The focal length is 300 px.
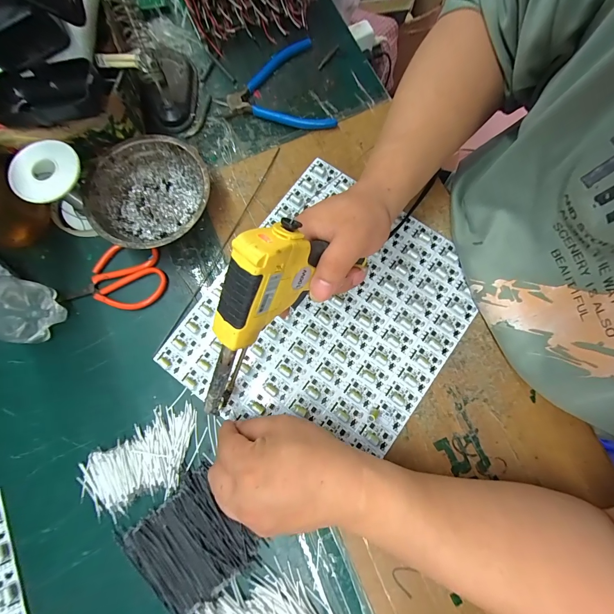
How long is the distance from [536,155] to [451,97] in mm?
92

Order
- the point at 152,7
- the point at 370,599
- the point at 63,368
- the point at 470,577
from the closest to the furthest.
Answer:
the point at 470,577 < the point at 370,599 < the point at 63,368 < the point at 152,7

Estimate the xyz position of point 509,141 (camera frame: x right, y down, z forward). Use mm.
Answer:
(222, -181, 325)

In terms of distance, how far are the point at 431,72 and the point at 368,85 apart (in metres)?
0.124

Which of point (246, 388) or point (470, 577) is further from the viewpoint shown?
point (246, 388)

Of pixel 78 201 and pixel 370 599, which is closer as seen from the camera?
pixel 370 599

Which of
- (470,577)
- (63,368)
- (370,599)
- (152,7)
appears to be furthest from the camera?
(152,7)

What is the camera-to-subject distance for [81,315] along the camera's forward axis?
0.324 meters

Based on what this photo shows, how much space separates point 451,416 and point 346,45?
46.6 centimetres

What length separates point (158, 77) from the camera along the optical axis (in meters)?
0.324

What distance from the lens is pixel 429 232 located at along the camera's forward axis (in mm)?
329

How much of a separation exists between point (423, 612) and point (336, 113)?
0.524 metres

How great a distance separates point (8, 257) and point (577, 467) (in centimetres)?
62.9

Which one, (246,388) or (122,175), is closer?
(246,388)

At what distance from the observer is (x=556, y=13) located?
0.203 m

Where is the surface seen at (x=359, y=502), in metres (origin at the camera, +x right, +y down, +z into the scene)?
(0.037, 0.139, 0.211)

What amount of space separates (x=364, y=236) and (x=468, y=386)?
193mm

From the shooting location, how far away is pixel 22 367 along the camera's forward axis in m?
0.313

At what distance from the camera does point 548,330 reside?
0.829 feet

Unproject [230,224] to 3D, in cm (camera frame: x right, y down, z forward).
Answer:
(-8.6, -9.3, 33.7)

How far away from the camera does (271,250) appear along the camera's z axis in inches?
7.05

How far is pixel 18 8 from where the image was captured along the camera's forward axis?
0.870 feet

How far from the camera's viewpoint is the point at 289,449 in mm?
215
